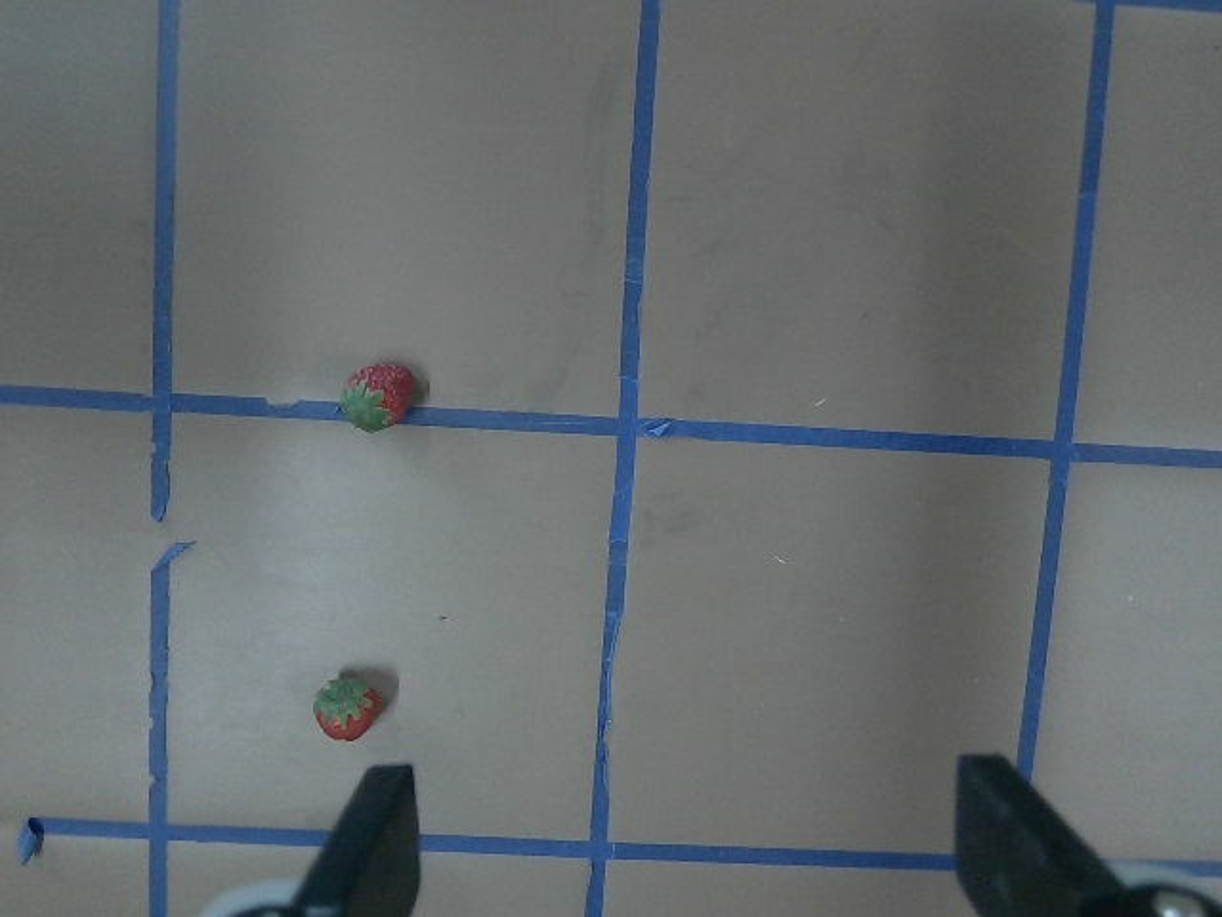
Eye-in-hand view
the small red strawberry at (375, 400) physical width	3.4 cm
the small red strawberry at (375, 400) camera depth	43.5 cm
